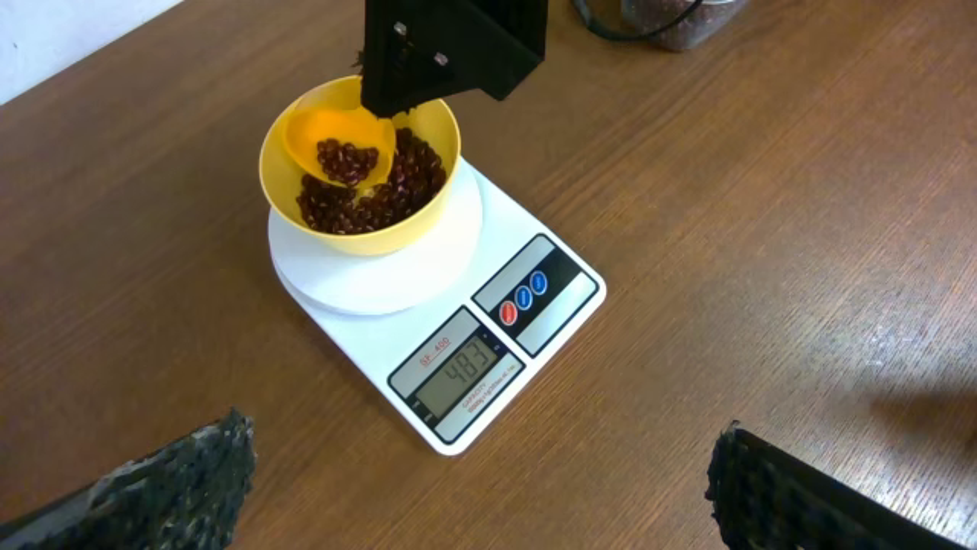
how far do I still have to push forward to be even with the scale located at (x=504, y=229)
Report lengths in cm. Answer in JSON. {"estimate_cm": 24.8}
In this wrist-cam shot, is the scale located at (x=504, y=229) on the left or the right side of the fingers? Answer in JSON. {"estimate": "right"}
